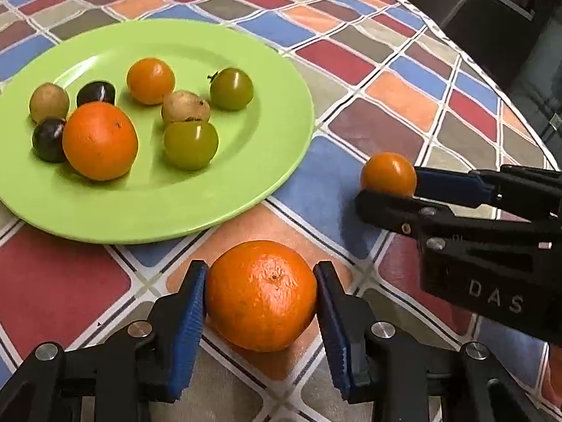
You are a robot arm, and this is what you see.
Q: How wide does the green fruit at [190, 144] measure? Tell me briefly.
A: 2.8 cm, roughly.
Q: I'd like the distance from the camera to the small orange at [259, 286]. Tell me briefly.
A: Approximately 9.8 cm.
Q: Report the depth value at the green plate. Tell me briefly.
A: Estimated at 14.6 cm.
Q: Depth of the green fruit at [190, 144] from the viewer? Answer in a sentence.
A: I'd estimate 15.8 cm.
